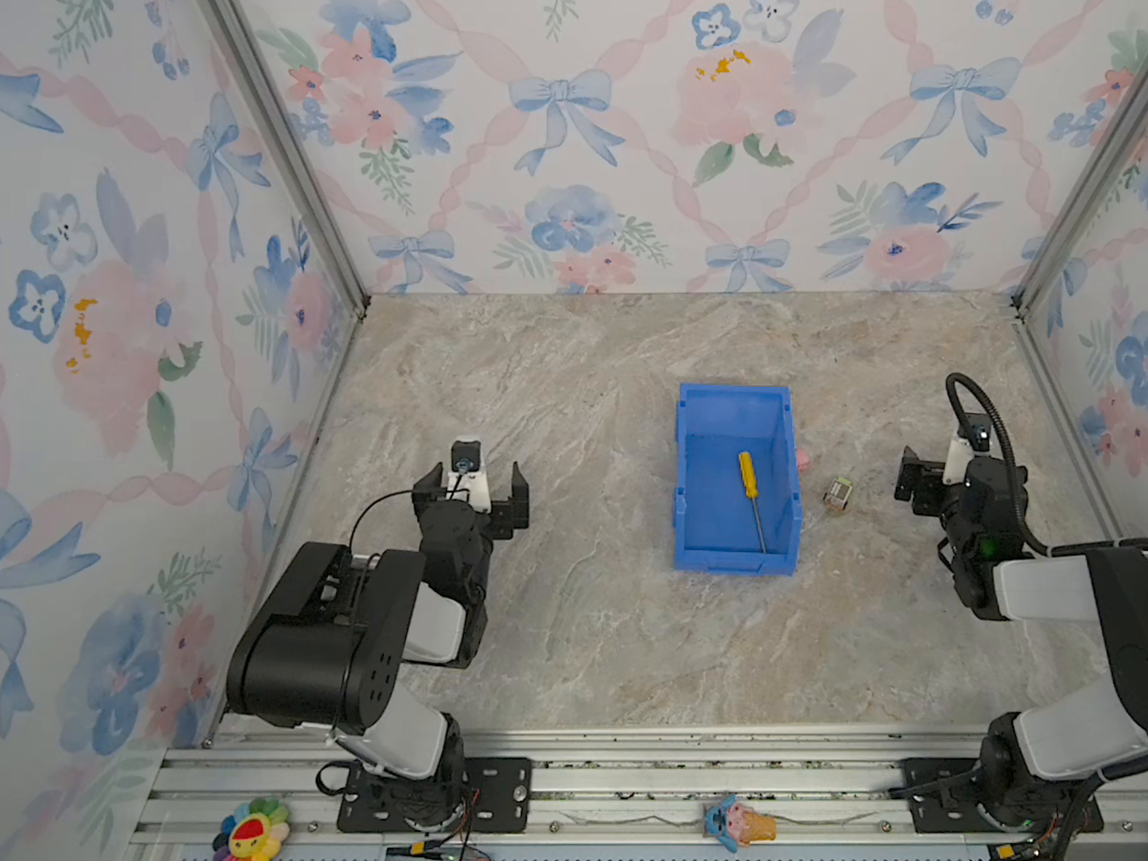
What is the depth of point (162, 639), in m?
0.777
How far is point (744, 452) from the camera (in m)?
1.007
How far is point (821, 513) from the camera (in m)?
0.972
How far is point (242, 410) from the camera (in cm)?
92.8
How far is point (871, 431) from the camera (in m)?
1.056
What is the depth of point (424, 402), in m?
1.091
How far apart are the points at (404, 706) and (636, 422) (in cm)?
55.6
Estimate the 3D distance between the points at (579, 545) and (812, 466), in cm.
35.2
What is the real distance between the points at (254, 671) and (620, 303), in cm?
85.5
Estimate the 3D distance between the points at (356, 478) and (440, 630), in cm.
43.2
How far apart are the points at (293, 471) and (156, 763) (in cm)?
41.0
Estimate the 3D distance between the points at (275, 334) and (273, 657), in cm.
67.7
